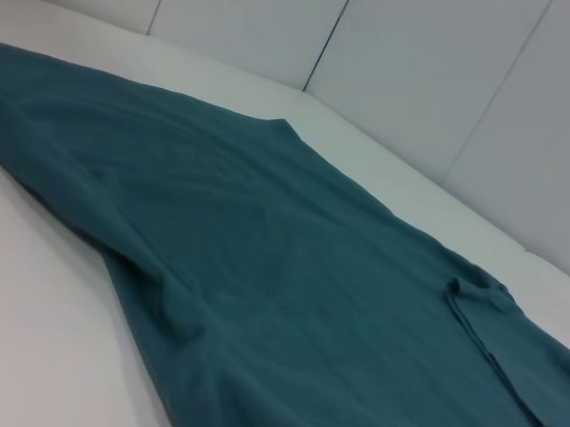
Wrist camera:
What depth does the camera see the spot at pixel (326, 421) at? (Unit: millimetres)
337 millimetres
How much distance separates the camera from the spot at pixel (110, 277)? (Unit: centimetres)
37.1 centimetres
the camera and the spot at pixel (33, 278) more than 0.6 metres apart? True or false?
false
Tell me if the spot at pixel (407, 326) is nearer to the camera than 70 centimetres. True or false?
true
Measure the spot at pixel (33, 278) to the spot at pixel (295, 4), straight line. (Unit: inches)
39.4 inches
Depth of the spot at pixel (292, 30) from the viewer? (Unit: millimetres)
1250 millimetres
